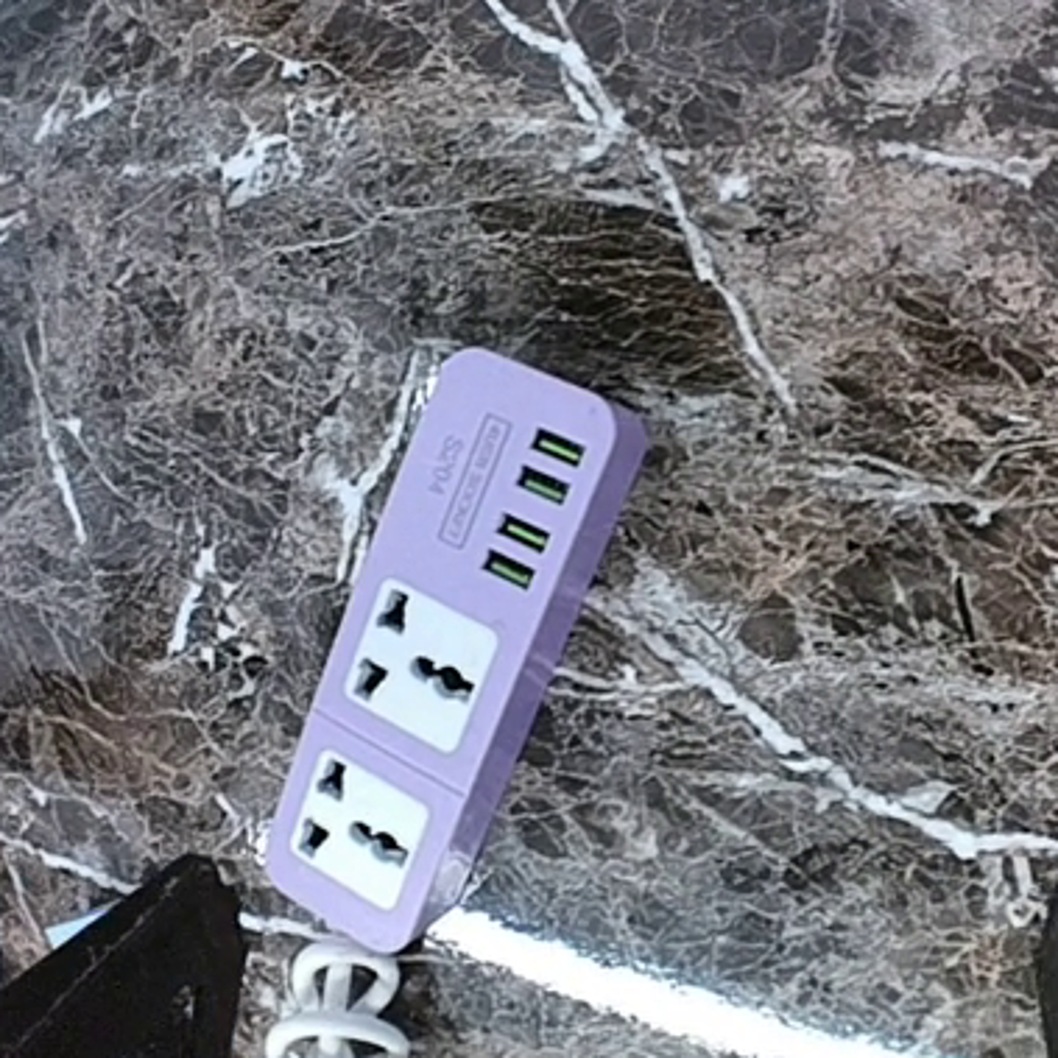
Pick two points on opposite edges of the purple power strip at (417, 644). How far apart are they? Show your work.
Real span ≈ 5.4 cm
Opposite edges: (346, 615), (542, 695)
Span in the image = sqrt((542 - 346)^2 + (695 - 615)^2) = 212 px
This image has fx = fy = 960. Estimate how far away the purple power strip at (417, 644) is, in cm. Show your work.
Depth = focal length * real span / span in the image = 960 * 5.4 / 212 = 24.5 cm
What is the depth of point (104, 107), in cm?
30.9
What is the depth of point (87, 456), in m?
0.296
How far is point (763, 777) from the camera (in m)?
0.236
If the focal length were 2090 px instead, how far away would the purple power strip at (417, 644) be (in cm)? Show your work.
Depth = focal length * real span / span in the image = 2090 * 5.4 / 212 = 53.2 cm
